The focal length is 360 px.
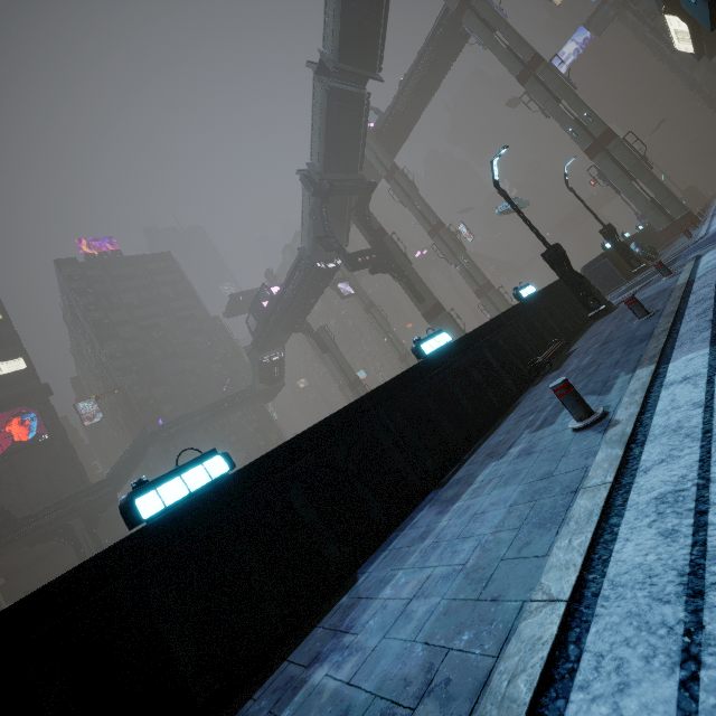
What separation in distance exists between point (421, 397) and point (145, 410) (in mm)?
55509

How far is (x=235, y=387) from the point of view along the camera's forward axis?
60188 millimetres

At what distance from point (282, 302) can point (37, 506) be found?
3879cm

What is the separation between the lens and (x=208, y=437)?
5419 centimetres

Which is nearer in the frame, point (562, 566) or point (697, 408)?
point (562, 566)

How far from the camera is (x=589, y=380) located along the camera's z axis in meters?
6.16

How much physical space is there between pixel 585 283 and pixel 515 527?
1197cm

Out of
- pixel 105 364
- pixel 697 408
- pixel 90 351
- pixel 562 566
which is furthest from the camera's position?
pixel 90 351

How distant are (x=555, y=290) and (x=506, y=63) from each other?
99.6 ft

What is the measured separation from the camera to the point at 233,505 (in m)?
4.46

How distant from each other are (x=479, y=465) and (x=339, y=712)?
3856 mm

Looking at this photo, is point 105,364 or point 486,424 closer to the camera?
point 486,424

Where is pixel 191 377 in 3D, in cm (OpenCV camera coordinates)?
(-2741, 323, 5906)

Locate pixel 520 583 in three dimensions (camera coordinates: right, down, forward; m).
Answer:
(1.15, 1.59, 2.52)

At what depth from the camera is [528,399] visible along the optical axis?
781 centimetres

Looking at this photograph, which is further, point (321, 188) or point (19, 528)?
point (19, 528)

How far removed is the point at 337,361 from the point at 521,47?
114 feet

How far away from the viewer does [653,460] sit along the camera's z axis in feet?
9.49

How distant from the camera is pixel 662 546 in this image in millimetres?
2045

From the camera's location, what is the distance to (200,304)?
6638 cm

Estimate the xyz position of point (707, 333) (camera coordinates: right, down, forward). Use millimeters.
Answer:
(4551, -313, 4660)

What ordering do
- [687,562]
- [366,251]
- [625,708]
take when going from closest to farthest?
1. [625,708]
2. [687,562]
3. [366,251]

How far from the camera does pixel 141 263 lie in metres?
64.6
